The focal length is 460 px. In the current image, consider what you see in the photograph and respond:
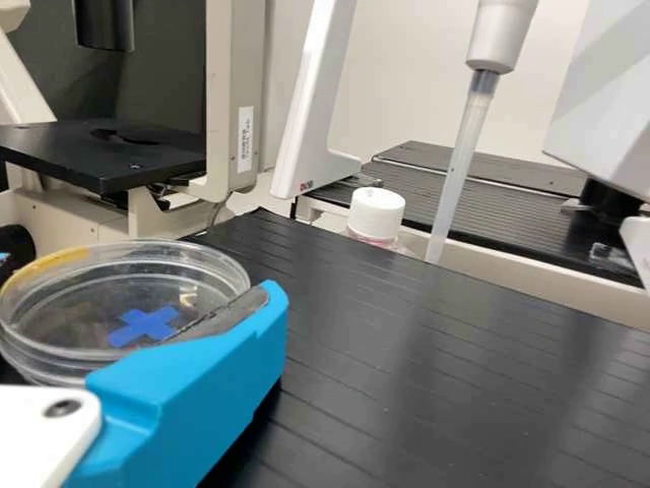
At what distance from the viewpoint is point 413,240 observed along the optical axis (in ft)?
1.244

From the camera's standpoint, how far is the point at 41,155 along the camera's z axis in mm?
344

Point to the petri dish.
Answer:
(113, 297)

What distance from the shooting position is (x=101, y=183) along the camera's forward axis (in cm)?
31.4

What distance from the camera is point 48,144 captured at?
37.2 cm

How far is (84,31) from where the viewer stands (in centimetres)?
38.5

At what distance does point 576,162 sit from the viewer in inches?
18.02

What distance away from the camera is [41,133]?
1.317 feet
